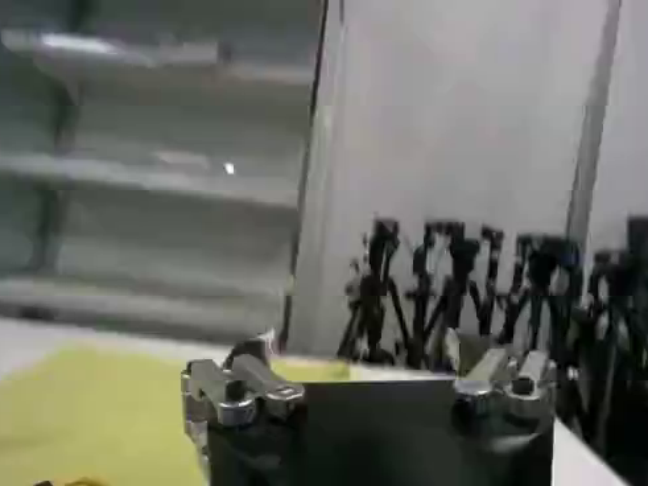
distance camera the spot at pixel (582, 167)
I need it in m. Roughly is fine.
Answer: It's 1.7m away.
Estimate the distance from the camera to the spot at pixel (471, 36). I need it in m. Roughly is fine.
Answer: Around 1.7m.
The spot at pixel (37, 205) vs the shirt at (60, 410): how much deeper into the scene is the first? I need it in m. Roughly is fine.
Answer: 1.2m farther.
